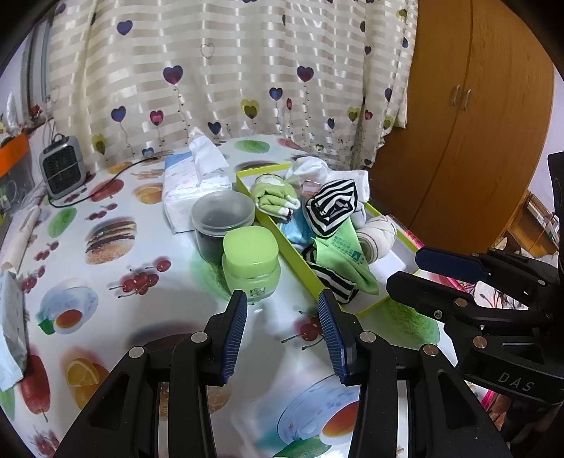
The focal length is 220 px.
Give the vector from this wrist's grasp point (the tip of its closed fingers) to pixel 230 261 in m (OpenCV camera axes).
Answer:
(-0.042, -0.017, 0.045)

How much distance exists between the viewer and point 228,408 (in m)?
0.136

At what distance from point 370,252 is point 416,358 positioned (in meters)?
0.174

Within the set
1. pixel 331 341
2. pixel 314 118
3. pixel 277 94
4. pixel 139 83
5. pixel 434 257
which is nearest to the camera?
pixel 331 341

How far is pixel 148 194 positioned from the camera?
1.095ft

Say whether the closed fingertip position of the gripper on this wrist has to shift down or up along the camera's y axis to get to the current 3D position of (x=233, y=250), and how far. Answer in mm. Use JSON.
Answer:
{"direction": "up", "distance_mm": 26}

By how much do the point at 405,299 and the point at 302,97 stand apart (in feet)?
2.690

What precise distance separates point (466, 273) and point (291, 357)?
0.161m

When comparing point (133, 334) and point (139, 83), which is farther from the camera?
point (139, 83)

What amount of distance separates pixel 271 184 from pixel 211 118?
0.490 m

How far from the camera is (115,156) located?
472mm

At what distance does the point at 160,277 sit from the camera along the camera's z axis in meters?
0.220

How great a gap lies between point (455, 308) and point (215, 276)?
0.728ft

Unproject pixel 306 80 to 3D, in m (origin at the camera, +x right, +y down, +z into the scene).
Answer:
(0.091, -0.590, 0.643)

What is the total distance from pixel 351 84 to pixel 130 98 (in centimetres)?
81.8

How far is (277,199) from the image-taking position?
0.249 m

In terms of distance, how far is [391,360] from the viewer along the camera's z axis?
6.1 cm

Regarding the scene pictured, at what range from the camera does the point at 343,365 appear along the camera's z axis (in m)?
0.068

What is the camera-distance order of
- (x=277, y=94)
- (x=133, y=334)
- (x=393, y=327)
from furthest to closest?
(x=277, y=94) > (x=393, y=327) > (x=133, y=334)

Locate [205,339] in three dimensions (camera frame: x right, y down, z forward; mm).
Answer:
(-30, 39, 76)

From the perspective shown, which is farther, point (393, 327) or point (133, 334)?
point (393, 327)

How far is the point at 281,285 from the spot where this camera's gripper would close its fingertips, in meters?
0.105

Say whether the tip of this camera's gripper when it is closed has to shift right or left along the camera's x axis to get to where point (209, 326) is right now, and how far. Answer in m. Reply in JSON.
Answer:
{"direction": "left", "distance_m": 0.032}

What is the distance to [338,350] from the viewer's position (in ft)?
0.245

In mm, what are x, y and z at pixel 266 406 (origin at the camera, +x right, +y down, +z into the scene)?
(-12, 139, 141)

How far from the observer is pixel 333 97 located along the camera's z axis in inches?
28.41

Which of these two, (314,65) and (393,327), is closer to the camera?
(393,327)
